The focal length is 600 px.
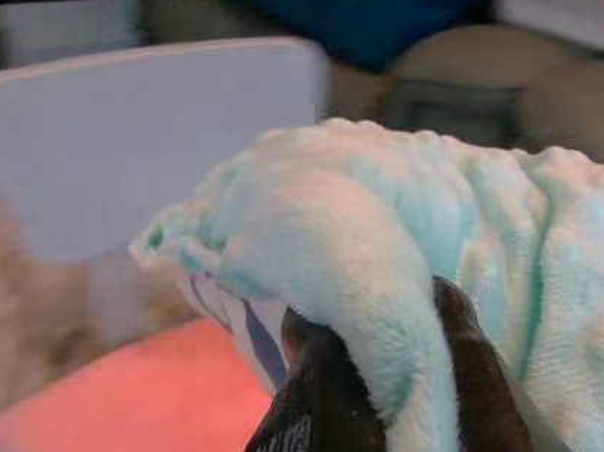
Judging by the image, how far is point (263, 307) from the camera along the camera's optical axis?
10.1 cm

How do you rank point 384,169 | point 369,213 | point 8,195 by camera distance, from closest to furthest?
1. point 369,213
2. point 384,169
3. point 8,195

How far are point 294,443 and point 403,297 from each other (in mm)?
21

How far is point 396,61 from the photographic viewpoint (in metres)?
1.006

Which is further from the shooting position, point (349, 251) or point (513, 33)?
point (513, 33)

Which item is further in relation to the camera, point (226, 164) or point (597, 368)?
point (226, 164)

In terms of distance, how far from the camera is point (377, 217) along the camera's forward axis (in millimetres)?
86

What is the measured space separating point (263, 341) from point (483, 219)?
2.04 inches

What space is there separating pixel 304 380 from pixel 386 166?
0.055 meters

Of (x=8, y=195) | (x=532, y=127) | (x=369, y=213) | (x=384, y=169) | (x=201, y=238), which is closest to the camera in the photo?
(x=369, y=213)

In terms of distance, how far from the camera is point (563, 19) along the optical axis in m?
0.950

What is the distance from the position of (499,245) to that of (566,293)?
18 mm

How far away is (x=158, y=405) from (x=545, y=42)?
756mm

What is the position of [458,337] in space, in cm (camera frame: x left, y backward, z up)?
(-1.9, -7.1, -1.3)

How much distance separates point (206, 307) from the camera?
14.0 centimetres

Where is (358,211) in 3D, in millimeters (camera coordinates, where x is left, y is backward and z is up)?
(-8, -85, 2)

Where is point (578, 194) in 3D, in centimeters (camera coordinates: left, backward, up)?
(-5.8, -12.4, 0.7)

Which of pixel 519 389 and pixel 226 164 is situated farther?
pixel 226 164

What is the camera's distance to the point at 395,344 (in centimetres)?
6.7

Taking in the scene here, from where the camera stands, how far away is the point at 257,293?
0.321ft

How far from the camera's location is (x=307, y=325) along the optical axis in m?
0.077

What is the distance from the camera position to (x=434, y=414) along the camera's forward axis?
6.2 cm
